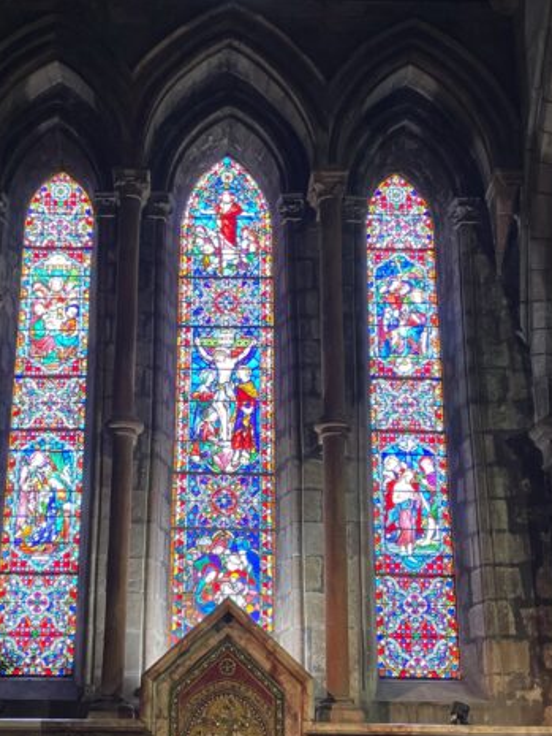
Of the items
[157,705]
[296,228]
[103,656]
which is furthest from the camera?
[296,228]

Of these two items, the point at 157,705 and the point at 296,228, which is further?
the point at 296,228

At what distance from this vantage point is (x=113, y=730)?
7085mm

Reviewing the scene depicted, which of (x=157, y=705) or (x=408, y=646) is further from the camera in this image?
(x=408, y=646)

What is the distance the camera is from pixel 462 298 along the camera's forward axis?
32.0 feet

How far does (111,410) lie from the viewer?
900 cm

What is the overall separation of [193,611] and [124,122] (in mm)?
3895

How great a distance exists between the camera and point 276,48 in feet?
32.7

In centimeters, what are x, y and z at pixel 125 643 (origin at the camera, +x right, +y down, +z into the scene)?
(-107, 195, 851)

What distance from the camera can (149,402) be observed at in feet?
30.9

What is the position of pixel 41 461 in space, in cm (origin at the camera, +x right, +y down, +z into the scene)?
(-186, 74, 948)

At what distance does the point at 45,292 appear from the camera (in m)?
9.95

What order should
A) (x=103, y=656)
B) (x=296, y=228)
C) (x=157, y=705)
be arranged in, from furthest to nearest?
(x=296, y=228), (x=103, y=656), (x=157, y=705)

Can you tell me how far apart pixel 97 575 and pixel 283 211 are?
334 centimetres

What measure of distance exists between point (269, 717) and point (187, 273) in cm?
421

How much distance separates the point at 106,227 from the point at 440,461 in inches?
130

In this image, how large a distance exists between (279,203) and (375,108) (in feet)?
3.96

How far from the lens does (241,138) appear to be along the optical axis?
34.6 ft

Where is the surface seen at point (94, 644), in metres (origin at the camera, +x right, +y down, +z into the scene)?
(-1.32, 2.00, 8.65)

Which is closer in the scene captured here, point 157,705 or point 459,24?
point 157,705

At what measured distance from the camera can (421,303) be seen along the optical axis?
33.1 feet

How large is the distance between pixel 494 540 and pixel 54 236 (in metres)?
4.36

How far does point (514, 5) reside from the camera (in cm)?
990
